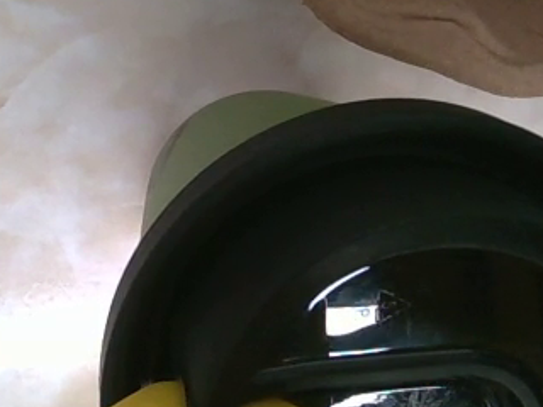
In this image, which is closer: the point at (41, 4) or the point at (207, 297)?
point at (207, 297)
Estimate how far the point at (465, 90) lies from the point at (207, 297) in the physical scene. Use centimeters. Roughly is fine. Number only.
15
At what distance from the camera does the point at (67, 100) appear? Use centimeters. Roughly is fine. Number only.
18
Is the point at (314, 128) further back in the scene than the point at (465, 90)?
no
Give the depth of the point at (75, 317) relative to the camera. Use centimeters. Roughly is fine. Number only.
21
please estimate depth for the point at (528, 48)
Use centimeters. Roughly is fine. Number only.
17
